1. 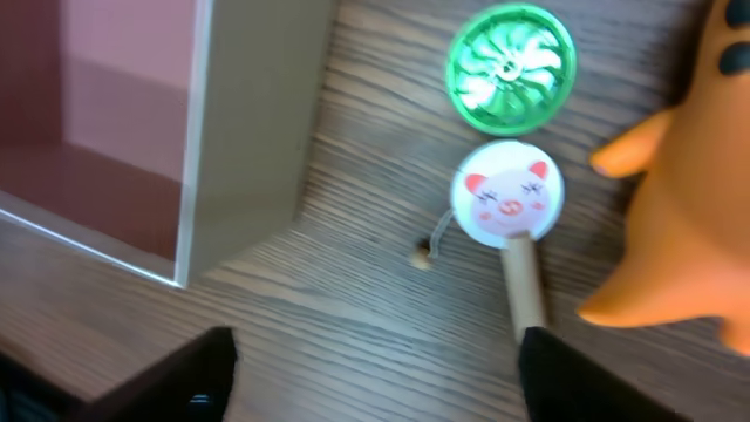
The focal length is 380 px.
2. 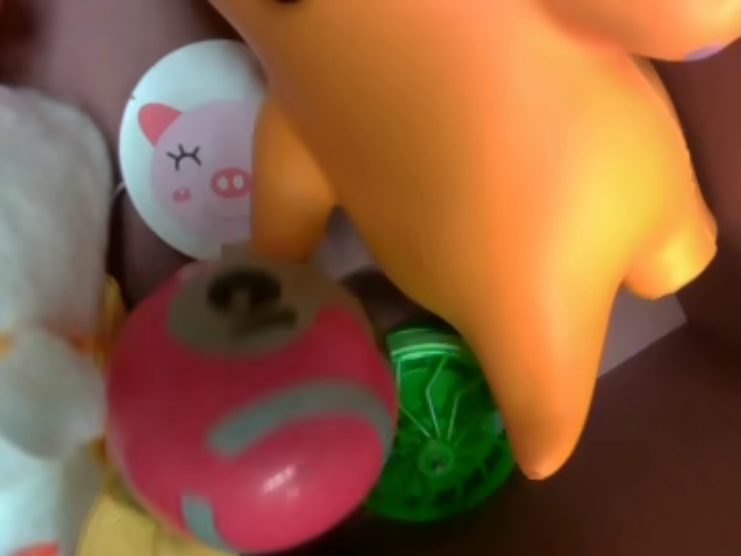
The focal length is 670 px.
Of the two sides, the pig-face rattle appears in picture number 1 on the right.
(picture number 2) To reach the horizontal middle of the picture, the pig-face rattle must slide right.
